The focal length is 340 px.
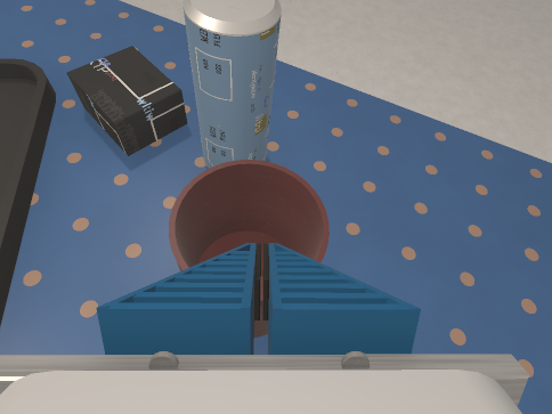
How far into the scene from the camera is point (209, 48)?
183 millimetres

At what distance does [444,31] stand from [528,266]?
7.526 feet

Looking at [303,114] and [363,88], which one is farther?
[363,88]

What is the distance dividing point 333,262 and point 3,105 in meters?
0.312

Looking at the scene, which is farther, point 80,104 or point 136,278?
point 80,104

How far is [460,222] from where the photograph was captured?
0.284m

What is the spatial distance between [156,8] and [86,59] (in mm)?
1930

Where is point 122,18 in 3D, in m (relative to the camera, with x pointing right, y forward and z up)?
(-0.172, 0.384, 0.210)

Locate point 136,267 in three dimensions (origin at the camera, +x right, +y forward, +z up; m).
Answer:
(-0.098, 0.239, -0.042)

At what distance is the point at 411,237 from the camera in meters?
0.272

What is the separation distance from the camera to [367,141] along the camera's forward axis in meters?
0.322

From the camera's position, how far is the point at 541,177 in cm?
31.9

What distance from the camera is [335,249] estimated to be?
26.1 cm

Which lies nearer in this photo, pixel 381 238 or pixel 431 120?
pixel 381 238

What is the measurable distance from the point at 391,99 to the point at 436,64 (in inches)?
17.49

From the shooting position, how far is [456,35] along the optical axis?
2081 mm

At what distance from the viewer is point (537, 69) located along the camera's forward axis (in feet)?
6.498
